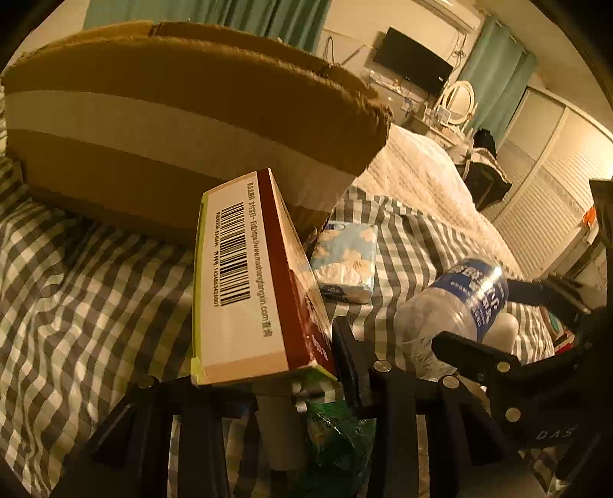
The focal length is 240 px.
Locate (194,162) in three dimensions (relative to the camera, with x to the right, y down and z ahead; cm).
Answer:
(-5.2, -5.0, 10.3)

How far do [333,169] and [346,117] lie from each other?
30 mm

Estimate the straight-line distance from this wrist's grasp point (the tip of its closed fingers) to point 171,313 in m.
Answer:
0.08

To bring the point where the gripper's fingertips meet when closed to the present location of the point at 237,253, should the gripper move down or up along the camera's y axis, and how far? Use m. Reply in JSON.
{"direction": "up", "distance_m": 0.038}

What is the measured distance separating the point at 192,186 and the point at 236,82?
2.41 inches

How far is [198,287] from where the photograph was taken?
0.234 feet

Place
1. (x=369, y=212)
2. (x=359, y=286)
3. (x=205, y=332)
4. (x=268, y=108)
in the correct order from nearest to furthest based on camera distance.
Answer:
(x=205, y=332), (x=268, y=108), (x=359, y=286), (x=369, y=212)

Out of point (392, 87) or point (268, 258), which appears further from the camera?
point (392, 87)

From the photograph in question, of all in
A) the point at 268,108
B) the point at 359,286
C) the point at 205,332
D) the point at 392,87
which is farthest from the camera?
the point at 392,87

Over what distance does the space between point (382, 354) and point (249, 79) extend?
0.18 metres

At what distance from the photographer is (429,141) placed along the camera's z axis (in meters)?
0.55

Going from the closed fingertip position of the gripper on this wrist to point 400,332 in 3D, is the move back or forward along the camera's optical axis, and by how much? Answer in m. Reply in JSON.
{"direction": "forward", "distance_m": 0.021}

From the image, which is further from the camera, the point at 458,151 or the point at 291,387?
the point at 458,151

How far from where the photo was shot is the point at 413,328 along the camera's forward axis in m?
0.14

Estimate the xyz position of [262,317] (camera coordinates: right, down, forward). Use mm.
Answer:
(-9, 14, 60)

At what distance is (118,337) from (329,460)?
140mm

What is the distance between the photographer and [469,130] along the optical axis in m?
1.69

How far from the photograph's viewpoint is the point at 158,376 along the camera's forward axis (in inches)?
4.19

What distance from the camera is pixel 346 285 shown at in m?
0.17

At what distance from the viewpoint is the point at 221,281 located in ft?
0.23

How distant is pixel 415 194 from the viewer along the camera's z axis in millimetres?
353

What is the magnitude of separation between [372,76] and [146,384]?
2.29m

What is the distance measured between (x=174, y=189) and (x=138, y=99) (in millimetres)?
56

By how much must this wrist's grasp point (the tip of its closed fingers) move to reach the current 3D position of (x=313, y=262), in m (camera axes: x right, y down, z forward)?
(0.012, -0.034, 0.052)

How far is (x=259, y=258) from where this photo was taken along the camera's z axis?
0.232ft

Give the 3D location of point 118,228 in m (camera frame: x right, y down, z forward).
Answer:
(-0.143, -0.027, 0.148)
